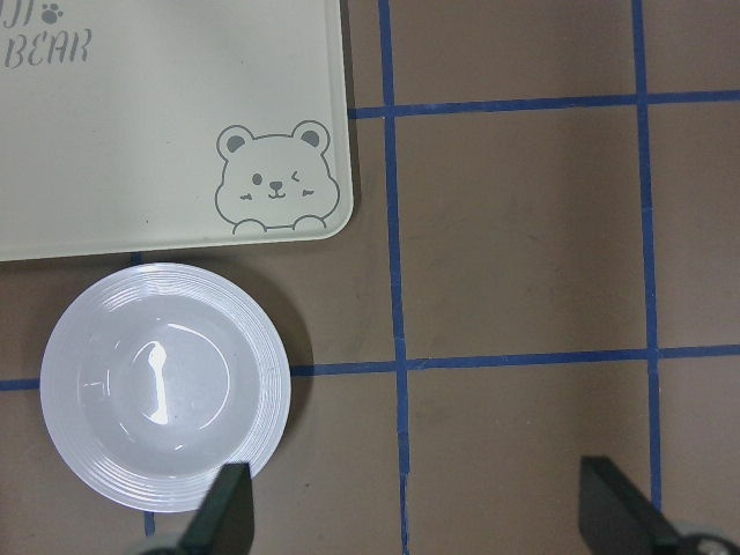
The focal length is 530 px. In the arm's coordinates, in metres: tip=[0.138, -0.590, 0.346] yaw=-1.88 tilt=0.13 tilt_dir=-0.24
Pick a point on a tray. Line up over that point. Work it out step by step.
Tray: pixel (138, 149)
Going straight down, the gripper lands at: (390, 353)
Gap right in the image ≈ -0.233 m
Gap up in the image ≈ 0.193 m
Image right, in the arm's axes = (cos(yaw), sin(yaw)) = (cos(-1.88), sin(-1.88)) = (-0.304, -0.953)
Image up, in the arm's axes = (-sin(yaw), cos(yaw)) = (0.953, -0.304)
Move = gap right × image right + gap up × image up = -0.233 × (-0.304, -0.953) + 0.193 × (0.953, -0.304) = (0.255, 0.163) m
New position = tip + move = (0.138, -0.590) + (0.255, 0.163) = (0.393, -0.427) m
Distance to move = √(0.255² + 0.163²) = 0.303 m
Lined up before moving (within 0.02 m)? 0.303 ≥ 0.02, so no
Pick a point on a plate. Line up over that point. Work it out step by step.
Plate: pixel (164, 385)
Going straight down, the gripper lands at: (390, 353)
Gap right in the image ≈ -0.212 m
Gap up in the image ≈ -0.027 m
Image right, in the arm's axes = (cos(yaw), sin(yaw)) = (cos(-1.88), sin(-1.88)) = (-0.304, -0.953)
Image up, in the arm's axes = (-sin(yaw), cos(yaw)) = (0.953, -0.304)
Move = gap right × image right + gap up × image up = -0.212 × (-0.304, -0.953) + (-0.027) × (0.953, -0.304) = (0.039, 0.210) m
New position = tip + move = (0.138, -0.590) + (0.039, 0.210) = (0.177, -0.380) m
Distance to move = √(0.039² + 0.210²) = 0.214 m
Lined up before moving (within 0.02 m)? 0.214 ≥ 0.02, so no
